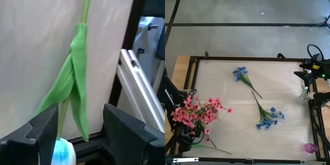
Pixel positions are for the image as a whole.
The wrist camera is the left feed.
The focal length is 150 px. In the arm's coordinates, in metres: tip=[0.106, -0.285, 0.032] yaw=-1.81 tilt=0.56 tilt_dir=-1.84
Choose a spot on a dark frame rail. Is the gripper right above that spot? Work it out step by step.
Dark frame rail: pixel (115, 90)
Spot straight below the gripper: (60, 98)
Error right in the image ≈ 0.091 m
Error up in the image ≈ -0.020 m, ignoring height (the point only appears above the landing spot because of the viewpoint)
Image right, in the arm's axes = (cos(yaw), sin(yaw)) = (cos(-1.81), sin(-1.81)) = (-0.237, -0.972)
Image up, in the arm's axes = (-sin(yaw), cos(yaw)) = (0.972, -0.237)
Move = error right × image right + error up × image up = 0.091 × (-0.237, -0.972) + (-0.020) × (0.972, -0.237) = (-0.041, -0.084) m
New position = tip + move = (0.106, -0.285) + (-0.041, -0.084) = (0.065, -0.369) m
Length of the move = √((-0.041)² + (-0.084)²) = 0.093 m
Lined up (within 0.02 m)? 0.093 ≥ 0.02, so no
